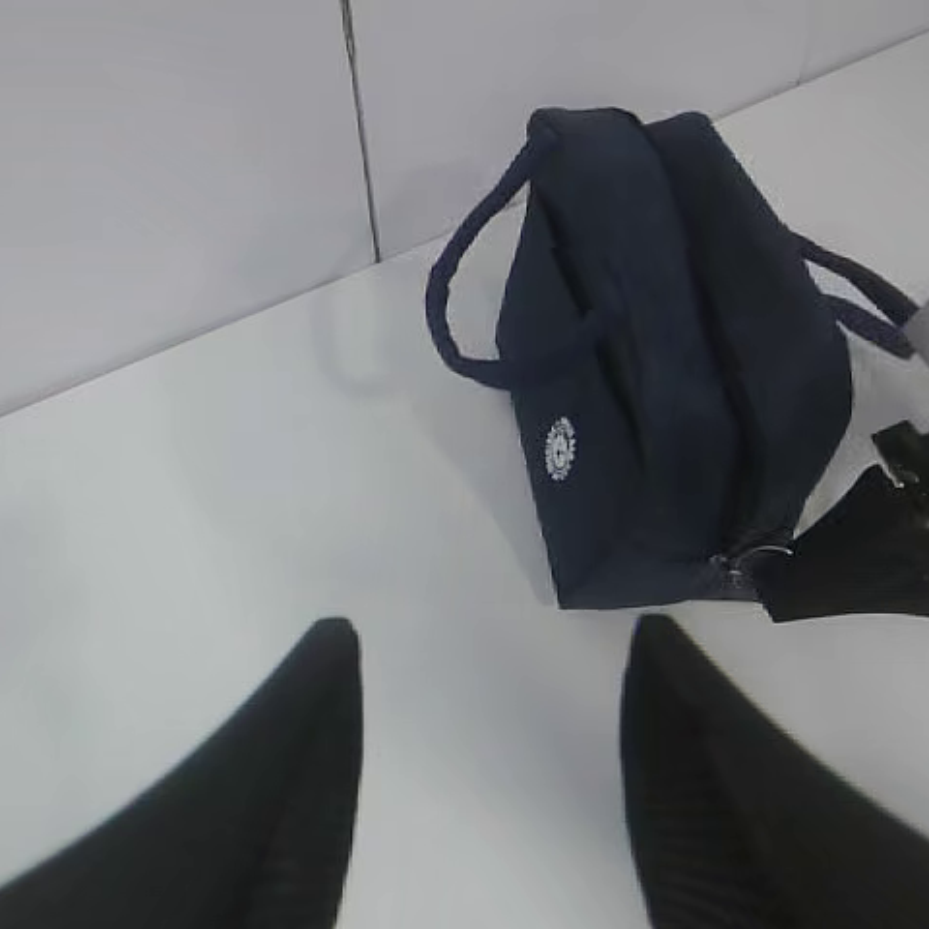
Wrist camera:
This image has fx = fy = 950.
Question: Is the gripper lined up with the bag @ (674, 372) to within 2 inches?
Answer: No

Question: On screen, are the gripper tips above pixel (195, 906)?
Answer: Yes

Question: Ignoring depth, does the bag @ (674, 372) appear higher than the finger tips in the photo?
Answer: Yes

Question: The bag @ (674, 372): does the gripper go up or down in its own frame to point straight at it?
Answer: Down

